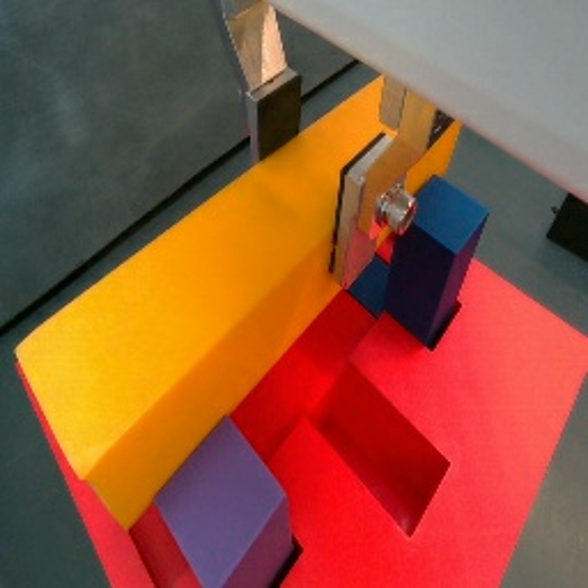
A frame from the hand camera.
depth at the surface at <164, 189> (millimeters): 341
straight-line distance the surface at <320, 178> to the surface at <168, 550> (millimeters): 141
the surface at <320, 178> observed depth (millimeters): 134
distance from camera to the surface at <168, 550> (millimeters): 164
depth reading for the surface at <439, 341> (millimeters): 198
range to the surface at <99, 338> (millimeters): 98
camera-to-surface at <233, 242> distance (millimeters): 117
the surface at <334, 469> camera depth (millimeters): 167
